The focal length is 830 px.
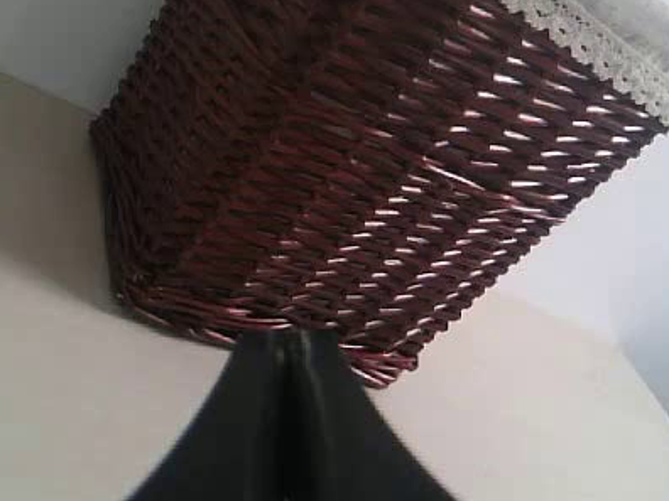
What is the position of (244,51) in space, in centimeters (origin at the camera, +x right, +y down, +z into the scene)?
(-5.5, -12.2, 49.9)

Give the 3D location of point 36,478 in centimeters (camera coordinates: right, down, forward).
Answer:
(-15.0, 11.4, 42.5)

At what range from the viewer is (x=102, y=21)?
66.7cm

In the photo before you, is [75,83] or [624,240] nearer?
[75,83]

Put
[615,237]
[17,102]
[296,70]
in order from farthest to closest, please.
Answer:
1. [615,237]
2. [17,102]
3. [296,70]

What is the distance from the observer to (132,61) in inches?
27.50

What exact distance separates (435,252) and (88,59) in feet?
1.12

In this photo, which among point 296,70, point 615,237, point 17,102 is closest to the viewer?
point 296,70

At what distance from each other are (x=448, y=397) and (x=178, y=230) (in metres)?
0.34

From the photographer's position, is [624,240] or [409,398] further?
[624,240]

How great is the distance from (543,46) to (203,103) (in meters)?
0.21

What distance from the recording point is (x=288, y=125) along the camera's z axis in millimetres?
473

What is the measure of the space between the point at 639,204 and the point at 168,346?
652mm

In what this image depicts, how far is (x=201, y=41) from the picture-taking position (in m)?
0.55

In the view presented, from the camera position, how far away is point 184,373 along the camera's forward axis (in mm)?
554

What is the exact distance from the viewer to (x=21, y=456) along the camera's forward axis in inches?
16.82

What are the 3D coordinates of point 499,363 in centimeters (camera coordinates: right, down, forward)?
(16.8, 11.5, 88.6)

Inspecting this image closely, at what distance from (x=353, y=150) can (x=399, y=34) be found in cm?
7.6

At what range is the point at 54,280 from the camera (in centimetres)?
53.6

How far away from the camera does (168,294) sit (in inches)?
21.30

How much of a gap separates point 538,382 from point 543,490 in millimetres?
177

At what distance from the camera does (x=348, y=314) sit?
1.957ft

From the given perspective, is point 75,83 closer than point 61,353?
No
